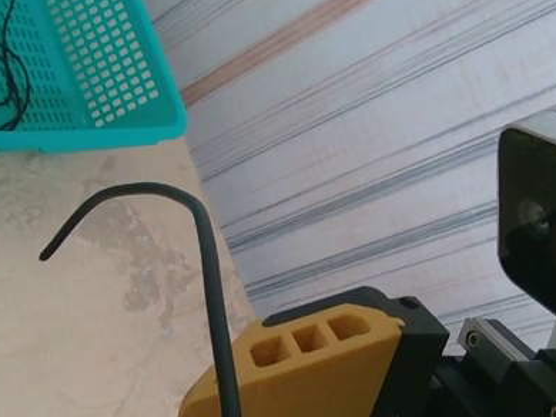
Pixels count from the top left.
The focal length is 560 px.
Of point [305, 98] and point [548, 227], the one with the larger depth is point [305, 98].
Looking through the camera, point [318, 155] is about 29.4 inches away.
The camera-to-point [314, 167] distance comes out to 29.6 inches.
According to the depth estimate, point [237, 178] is 31.4 inches from the camera.
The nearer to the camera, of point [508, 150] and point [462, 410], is point [508, 150].
